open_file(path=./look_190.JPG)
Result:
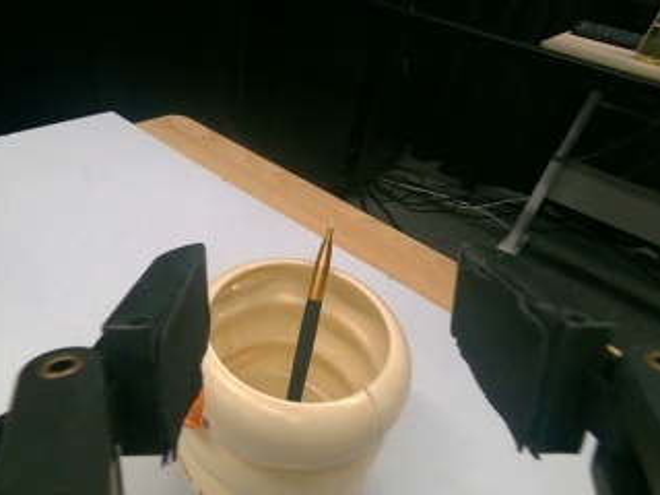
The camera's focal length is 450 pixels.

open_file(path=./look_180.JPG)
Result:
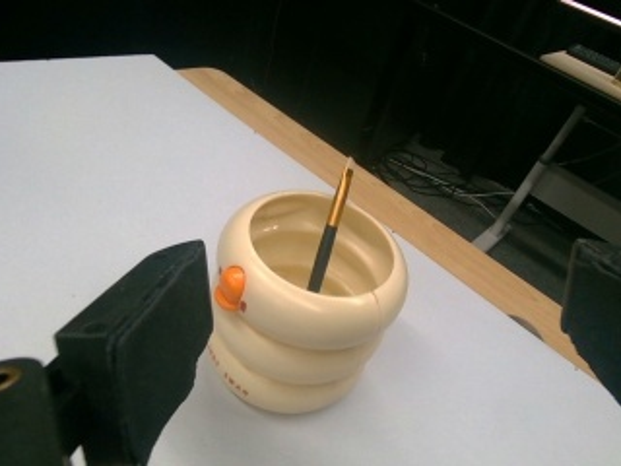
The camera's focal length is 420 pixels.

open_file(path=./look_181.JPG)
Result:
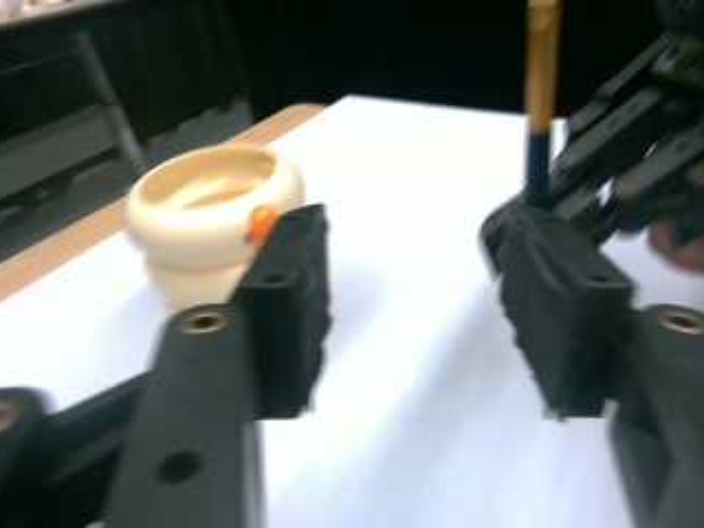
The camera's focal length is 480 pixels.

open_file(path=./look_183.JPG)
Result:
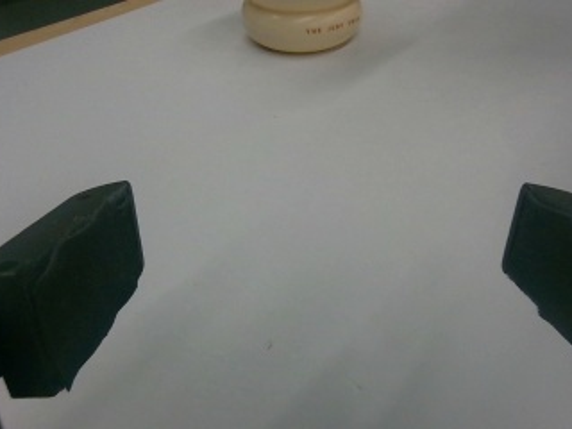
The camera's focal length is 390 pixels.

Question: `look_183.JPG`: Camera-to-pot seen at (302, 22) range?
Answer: about 0.30 m

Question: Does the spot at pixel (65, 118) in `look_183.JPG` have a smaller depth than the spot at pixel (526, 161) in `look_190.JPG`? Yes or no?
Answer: yes

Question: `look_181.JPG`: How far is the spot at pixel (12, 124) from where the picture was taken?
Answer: about 1.58 m

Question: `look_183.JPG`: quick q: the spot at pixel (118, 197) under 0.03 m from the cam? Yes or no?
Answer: no

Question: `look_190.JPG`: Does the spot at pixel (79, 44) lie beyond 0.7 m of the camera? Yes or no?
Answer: yes

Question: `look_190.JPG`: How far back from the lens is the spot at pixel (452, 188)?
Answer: about 2.10 m

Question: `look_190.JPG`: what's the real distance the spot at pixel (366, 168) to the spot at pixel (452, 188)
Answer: about 0.53 m

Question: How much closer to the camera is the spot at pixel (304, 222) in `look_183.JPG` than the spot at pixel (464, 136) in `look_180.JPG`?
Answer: 1.84 m

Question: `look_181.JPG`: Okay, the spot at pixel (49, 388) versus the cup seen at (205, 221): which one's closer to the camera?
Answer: the cup seen at (205, 221)

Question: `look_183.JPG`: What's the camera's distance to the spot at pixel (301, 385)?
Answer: about 0.14 m

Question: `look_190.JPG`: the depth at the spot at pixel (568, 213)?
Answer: about 1.97 m

